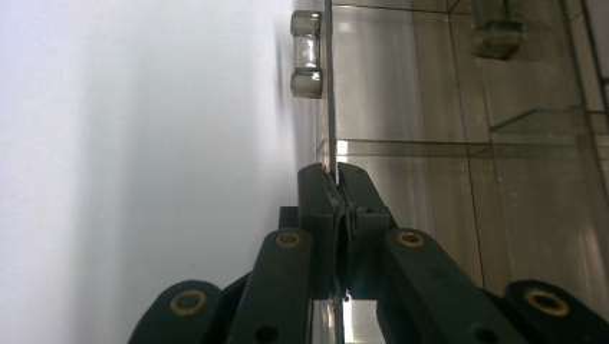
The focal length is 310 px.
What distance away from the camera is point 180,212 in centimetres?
12.4

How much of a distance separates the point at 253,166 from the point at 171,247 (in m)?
0.045

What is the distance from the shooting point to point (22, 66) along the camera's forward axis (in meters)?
0.129

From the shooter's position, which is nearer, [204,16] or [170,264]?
[170,264]

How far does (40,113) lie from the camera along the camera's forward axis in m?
0.126

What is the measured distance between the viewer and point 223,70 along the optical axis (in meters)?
0.138

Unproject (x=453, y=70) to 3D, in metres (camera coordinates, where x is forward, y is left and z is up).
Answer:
(0.148, -0.071, 0.048)

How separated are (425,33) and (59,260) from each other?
0.185m

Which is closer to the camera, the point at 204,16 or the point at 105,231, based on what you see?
the point at 105,231

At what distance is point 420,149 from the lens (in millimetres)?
139

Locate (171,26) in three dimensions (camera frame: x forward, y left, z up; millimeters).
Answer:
(139, 59, 65)

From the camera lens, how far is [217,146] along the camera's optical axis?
131 millimetres

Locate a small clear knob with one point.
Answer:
[306,55]

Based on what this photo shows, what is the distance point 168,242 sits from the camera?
12.2 cm

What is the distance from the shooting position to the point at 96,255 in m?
0.119

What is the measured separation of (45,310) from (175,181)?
0.065 metres

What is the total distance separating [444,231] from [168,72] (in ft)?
0.433
